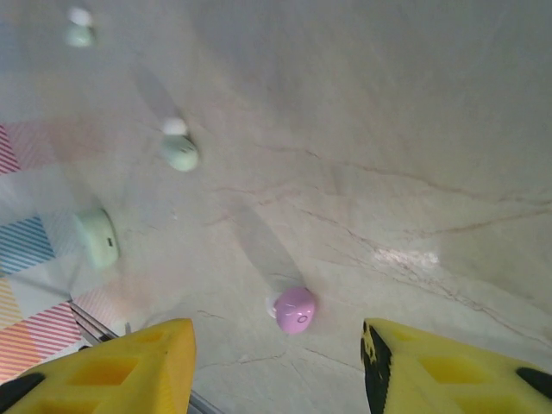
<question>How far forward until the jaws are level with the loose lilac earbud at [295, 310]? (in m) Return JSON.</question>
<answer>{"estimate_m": 0.038}</answer>
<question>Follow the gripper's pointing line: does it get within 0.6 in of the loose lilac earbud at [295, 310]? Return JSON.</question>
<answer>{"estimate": false}</answer>
